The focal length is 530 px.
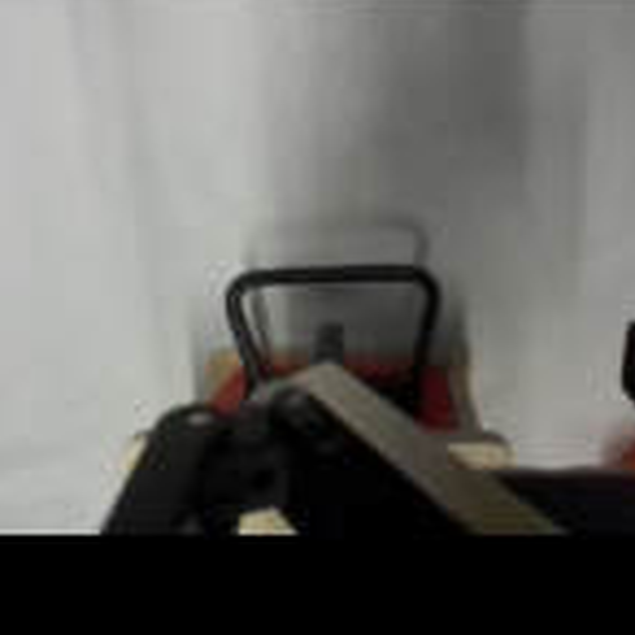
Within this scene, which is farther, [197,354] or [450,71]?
[197,354]

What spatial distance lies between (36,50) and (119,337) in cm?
16.5

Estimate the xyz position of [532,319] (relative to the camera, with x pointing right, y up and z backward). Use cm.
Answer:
(12.6, -0.2, -29.6)

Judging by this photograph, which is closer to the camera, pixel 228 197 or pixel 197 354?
pixel 228 197

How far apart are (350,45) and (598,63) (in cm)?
13.2

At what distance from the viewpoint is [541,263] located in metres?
0.29

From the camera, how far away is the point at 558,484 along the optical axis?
0.08 meters

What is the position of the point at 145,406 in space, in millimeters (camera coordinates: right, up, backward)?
(-103, -54, -344)

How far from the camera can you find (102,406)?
34.7 cm

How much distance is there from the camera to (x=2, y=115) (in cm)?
30.3

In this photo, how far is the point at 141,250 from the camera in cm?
31.6

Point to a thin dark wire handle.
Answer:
(332, 315)

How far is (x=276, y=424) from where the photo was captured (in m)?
0.11

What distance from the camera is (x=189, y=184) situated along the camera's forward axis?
0.987 ft

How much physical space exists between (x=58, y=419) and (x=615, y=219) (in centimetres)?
35.4

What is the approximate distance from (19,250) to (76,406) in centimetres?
10.0

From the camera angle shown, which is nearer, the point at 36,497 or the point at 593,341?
the point at 593,341

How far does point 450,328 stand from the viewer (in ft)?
1.00
